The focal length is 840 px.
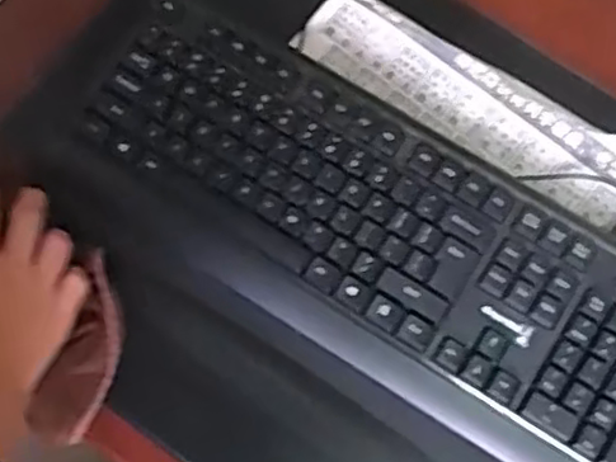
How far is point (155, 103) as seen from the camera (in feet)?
1.904

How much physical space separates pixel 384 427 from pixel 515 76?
0.260 meters

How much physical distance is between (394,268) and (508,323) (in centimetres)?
8.2

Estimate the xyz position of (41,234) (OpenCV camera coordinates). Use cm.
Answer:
(-17.2, 0.2, 55.2)

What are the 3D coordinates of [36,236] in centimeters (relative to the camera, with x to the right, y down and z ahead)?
(-17.5, 0.3, 55.1)

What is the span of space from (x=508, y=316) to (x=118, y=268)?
0.263m

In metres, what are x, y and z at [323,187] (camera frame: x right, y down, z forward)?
(0.011, -0.030, 0.564)

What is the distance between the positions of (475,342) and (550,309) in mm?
53

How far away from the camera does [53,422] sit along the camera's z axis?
559mm

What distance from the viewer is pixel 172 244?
0.572 m

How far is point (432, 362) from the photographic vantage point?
542mm

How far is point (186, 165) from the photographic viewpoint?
22.61 inches

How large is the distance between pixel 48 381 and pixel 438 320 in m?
0.258

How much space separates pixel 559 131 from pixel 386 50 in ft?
0.450

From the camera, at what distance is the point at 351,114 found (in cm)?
56.9

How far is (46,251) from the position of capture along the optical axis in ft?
1.782

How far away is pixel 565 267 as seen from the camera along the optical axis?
0.542 meters

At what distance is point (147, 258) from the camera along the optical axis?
1.883ft
